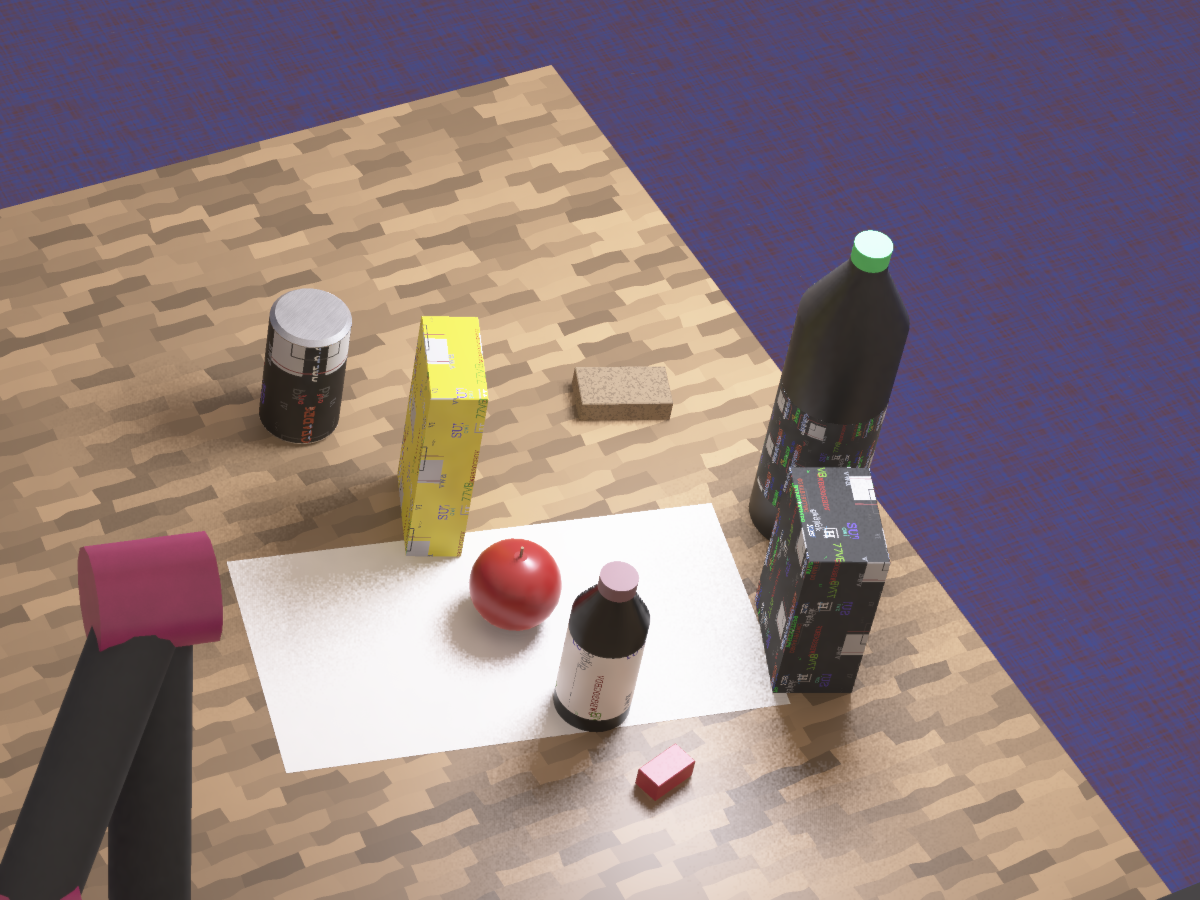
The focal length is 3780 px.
Query: Pick the nearer of the can at <304, 365> and the surface at <901, 406>. Reply in plain English.
Result: The can at <304, 365> is in front.
Query: Distance from the bottle at <834, 374> to the can at <304, 365> in meters? A rough figure will do. Reply in plain English.
Result: It comes to 0.4 meters.
Query: Estimate the distance that separates the surface at <72, 649> and the box at <821, 580>. Report lengths in meters. A rough figure will do. Reply in plain English.
Result: I'd say 0.6 meters.
Query: the depth at the box at <821, 580> in meters? A rough figure will do. Reply in plain English.
Result: 2.9 meters, roughly.
